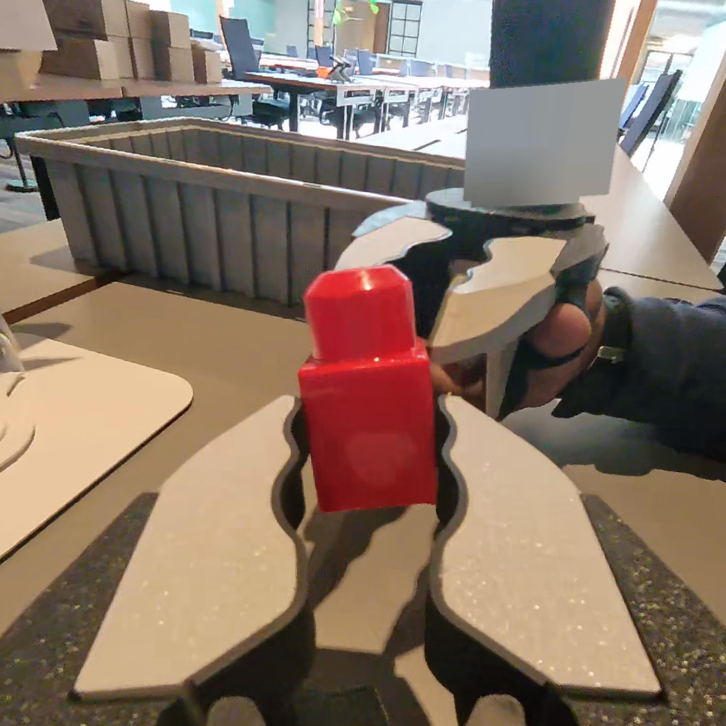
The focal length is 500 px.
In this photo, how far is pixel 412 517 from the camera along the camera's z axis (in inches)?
9.58

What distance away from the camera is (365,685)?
0.540ft

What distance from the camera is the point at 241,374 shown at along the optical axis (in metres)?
0.351

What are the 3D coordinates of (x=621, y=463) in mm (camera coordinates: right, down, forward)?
(158, 64, 299)

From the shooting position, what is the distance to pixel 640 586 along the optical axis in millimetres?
69

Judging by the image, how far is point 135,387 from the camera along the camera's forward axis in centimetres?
31.8

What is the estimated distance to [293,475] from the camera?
97mm

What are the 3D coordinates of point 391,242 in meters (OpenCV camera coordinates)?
(0.011, -0.043, 0.202)

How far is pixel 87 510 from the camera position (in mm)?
228

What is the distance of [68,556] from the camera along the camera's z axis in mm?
205

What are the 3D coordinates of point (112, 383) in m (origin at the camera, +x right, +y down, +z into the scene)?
(-0.156, 0.016, 0.318)

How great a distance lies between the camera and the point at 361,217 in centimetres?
40.9

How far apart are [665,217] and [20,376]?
104.6 centimetres
